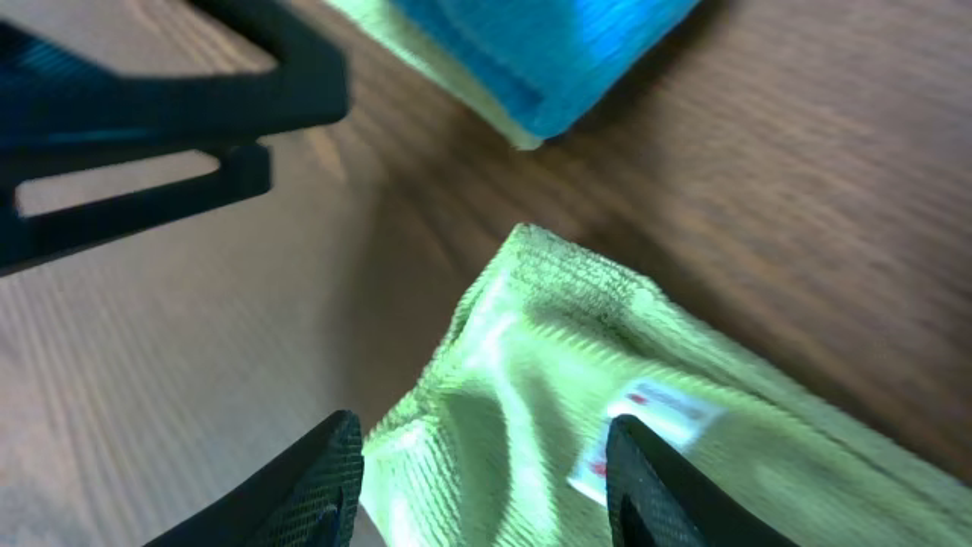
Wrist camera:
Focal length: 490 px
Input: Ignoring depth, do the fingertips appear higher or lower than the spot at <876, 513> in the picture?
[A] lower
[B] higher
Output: B
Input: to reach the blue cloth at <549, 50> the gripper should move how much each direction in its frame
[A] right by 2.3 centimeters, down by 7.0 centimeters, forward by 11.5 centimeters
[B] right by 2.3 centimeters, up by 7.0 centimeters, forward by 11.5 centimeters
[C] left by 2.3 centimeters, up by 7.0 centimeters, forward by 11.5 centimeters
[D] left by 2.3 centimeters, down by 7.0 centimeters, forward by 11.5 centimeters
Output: B
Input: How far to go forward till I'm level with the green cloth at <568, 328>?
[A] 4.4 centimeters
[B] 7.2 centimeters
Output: A
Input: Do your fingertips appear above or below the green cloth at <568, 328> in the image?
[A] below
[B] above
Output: A
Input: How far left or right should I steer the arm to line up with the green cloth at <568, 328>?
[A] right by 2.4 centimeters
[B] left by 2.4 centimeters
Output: A
